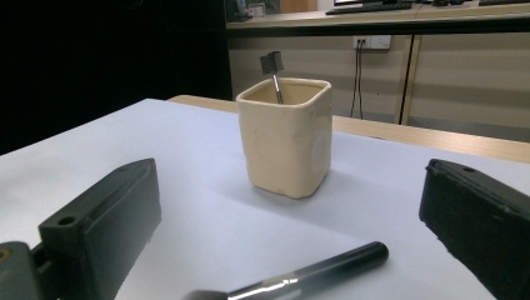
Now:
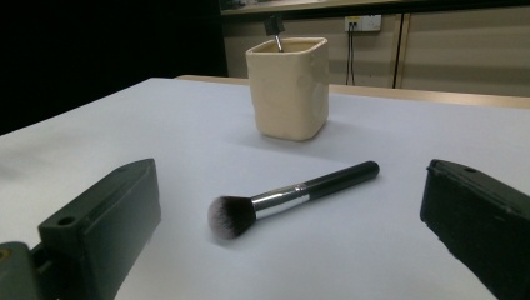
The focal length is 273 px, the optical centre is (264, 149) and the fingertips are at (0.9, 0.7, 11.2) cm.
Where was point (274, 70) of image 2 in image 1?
[268, 122]
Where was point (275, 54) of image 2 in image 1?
[270, 105]
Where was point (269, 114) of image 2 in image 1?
[262, 167]
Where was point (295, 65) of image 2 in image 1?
[292, 119]
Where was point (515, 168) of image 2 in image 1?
out of view
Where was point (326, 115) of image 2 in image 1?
[328, 166]
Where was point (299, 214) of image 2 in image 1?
out of view
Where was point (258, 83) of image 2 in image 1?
[249, 133]
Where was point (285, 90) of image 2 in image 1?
[280, 145]
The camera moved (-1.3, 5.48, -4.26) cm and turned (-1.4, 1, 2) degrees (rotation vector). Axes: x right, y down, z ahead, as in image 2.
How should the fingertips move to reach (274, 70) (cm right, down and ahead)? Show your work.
Same point in image 1: (268, 122)
Lens distortion: small
Without the rotation = (268, 122) rotated by (1.4, -1, -2) degrees = (262, 115)
Parallax in y = 115 - 70 = 45 px
Pixels from centre = 115 - 149 = -34 px
Depth = (focal length * move down - pixels from centre * move ahead) / parallax = (273 * 5.48 - (-34) * (-4.26)) / 45 = (1496.04 - 144.84) / 45 = 1351.2 / 45 = 30.0 cm
Right of the camera = (x - centre x) * depth / focal length = (274 - 264) * 30.0 / 273 = 1.1 cm
Down from the camera = (y - centre y) * depth / focal length = (70 - 149) * 30.0 / 273 = -8.7 cm
From the fingertips = (right, down, depth) - fingertips = (1.1, -8.7, 30.0) - (0.9, 0.7, 11.2) = (0.2, -9.4, 18.8) cm
Is that point where the fingertips would close? no
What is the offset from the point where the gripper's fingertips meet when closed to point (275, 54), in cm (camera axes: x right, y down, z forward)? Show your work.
Same point in image 1: (270, 105)
Lens distortion: small
Without the rotation = (270, 105) rotated by (1.4, -1, -2) degrees = (264, 98)
Parallax in y = 98 - 54 = 44 px
Pixels from centre = 98 - 149 = -51 px
Depth = (focal length * move down - pixels from centre * move ahead) / parallax = (273 * 5.48 - (-51) * (-4.26)) / 44 = (1496.04 - 217.26) / 44 = 1278.78 / 44 = 29.1 cm
Right of the camera = (x - centre x) * depth / focal length = (275 - 264) * 29.1 / 273 = 1.2 cm
Down from the camera = (y - centre y) * depth / focal length = (54 - 149) * 29.1 / 273 = -10.1 cm
From the fingertips = (right, down, depth) - fingertips = (1.2, -10.1, 29.1) - (0.9, 0.7, 11.2) = (0.3, -10.8, 17.9) cm
Is that point where the fingertips would close? no
